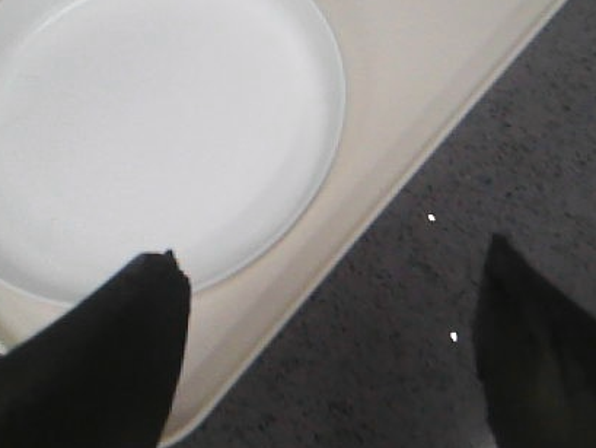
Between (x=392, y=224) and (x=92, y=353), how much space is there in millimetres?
229

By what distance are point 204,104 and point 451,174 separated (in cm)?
11.7

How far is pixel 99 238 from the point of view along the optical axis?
31.5 cm

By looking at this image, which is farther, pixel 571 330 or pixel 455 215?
pixel 455 215

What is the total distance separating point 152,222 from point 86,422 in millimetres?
231

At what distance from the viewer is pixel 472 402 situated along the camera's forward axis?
281 millimetres

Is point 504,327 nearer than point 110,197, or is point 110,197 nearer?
point 504,327

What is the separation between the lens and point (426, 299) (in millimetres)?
295

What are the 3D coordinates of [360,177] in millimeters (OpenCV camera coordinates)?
(28, -20, 313)

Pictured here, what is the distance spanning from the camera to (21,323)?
0.308 metres

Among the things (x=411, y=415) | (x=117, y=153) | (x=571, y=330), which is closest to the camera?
(x=571, y=330)

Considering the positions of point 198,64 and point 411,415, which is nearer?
point 411,415

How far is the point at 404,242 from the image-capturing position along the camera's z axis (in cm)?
30.3

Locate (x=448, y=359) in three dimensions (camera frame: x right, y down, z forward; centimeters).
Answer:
(5.9, 5.3, 28.6)

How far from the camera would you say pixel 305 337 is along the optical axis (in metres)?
0.296

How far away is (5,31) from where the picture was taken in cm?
34.2

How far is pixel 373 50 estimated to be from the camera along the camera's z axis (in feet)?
1.092

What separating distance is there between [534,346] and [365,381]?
19.6 cm

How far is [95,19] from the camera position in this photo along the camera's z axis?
351 mm

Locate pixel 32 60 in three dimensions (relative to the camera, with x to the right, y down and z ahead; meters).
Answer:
(-0.128, -0.079, 0.347)

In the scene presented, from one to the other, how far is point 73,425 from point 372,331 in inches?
8.53

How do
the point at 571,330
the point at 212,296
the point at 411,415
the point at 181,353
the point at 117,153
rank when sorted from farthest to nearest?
the point at 117,153
the point at 212,296
the point at 411,415
the point at 181,353
the point at 571,330

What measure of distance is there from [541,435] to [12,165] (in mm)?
291
